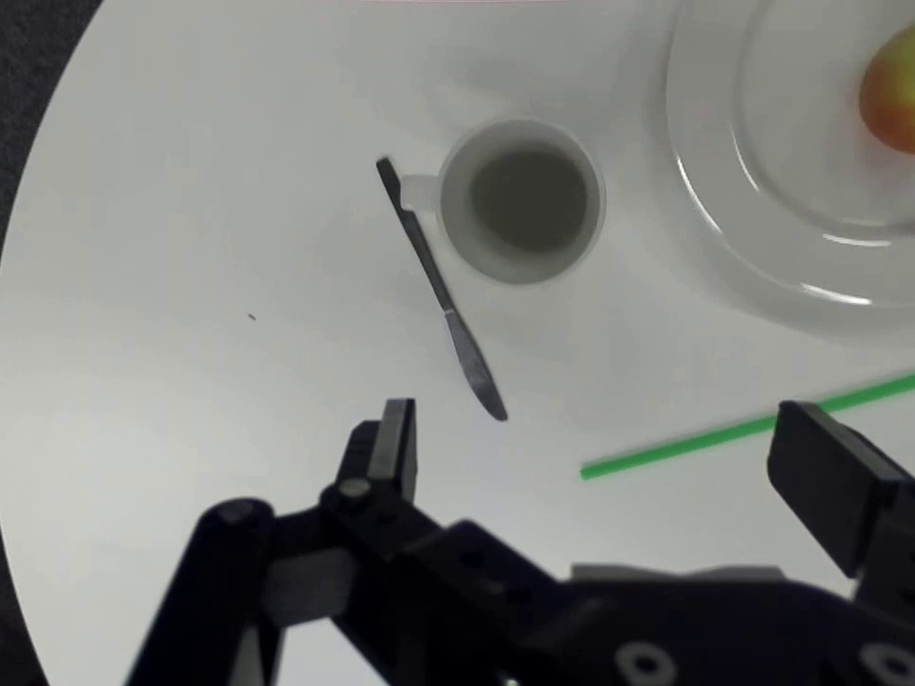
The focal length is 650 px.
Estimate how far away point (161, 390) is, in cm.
53.2
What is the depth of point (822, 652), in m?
0.07
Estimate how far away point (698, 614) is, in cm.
8.0
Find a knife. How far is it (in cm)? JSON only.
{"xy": [469, 353], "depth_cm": 46.9}
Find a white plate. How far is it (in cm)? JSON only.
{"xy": [867, 225], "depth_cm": 39.0}
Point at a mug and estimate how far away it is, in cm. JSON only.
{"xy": [516, 193], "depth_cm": 42.0}
